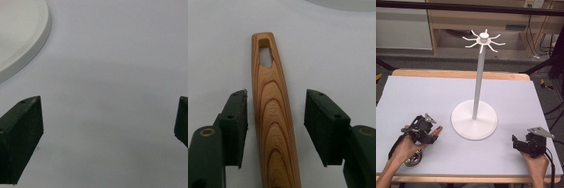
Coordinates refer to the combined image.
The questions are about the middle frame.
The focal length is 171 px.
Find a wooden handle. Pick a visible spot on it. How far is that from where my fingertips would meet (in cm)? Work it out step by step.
Where the fingertips would meet: pixel (273, 105), depth ≈ 11.4 cm
Wooden handle: pixel (273, 117), depth ≈ 9.8 cm
Forward = object depth − fingertip depth = 9.8 − 11.4 = -1.6 cm
Right of the fingertips ≈ -0.1 cm
Down from the fingertips ≈ 0.6 cm
Straight-line distance = √(forward² + right² + down²) = √((-1.6)² + (-0.1)² + 0.6²) = 1.7 cm
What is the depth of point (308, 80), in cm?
12.4
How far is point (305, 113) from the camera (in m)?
0.10
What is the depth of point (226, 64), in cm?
12.7
